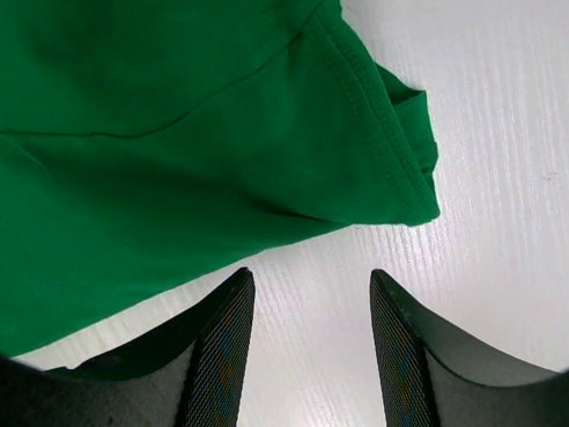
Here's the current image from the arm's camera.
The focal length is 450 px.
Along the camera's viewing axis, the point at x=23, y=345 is 19.2 centimeters out.
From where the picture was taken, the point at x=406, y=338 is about 9.3 centimeters away.
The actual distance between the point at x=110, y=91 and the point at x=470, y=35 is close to 14.6 centimeters.
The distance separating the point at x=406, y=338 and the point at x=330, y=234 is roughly 11.7 centimeters.
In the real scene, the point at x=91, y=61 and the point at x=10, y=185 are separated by 5.4 centimeters, point to point.
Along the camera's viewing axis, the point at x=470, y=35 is 18.8 centimeters out.
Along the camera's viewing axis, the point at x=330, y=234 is 20.8 centimeters out.
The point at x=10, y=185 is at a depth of 17.2 centimeters.
